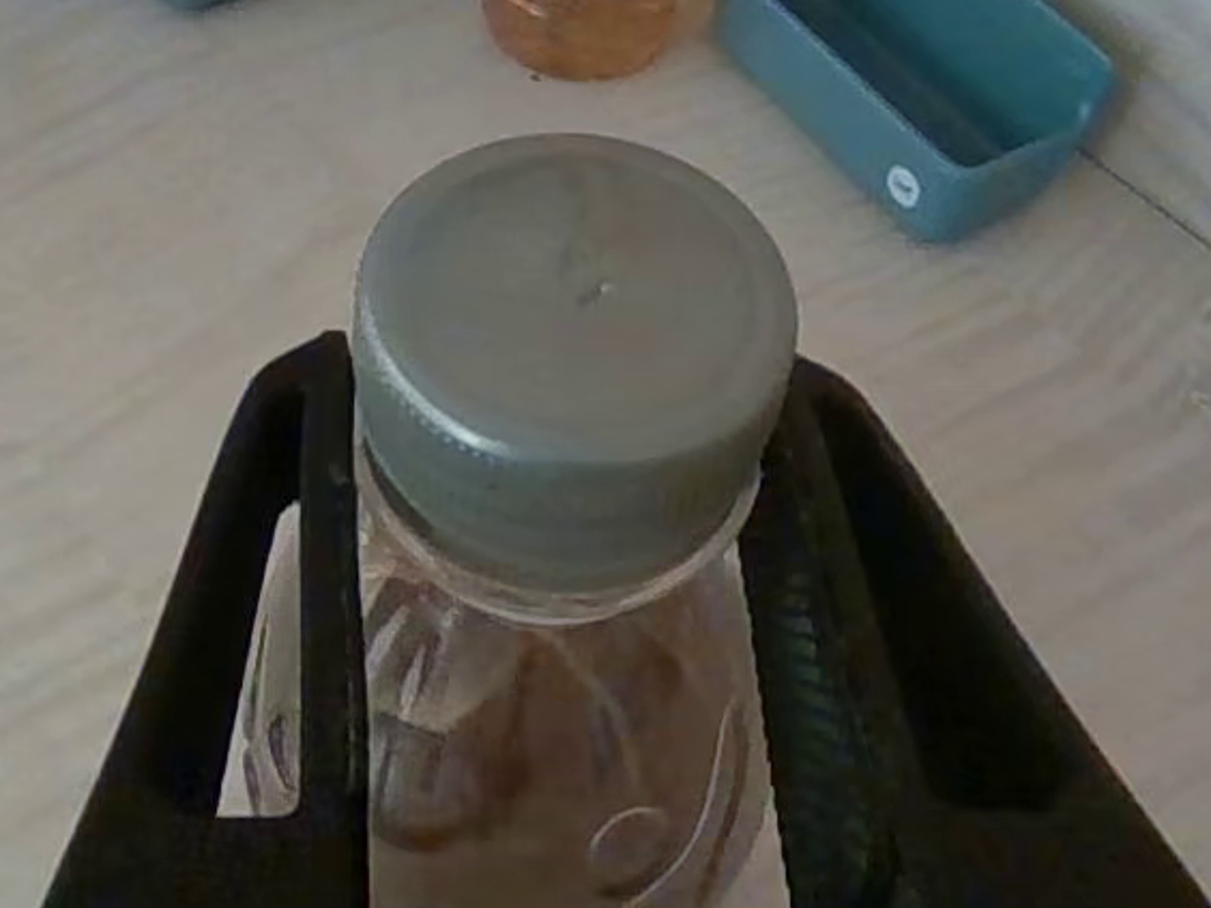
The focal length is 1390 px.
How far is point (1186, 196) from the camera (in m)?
0.412
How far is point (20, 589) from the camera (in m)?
0.336
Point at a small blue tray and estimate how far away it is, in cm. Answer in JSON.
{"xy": [939, 80], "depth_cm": 43.1}
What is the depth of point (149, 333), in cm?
38.3
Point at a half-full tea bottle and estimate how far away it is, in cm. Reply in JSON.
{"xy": [595, 5], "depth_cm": 41.9}
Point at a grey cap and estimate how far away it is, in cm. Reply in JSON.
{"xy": [578, 316], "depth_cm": 11.0}
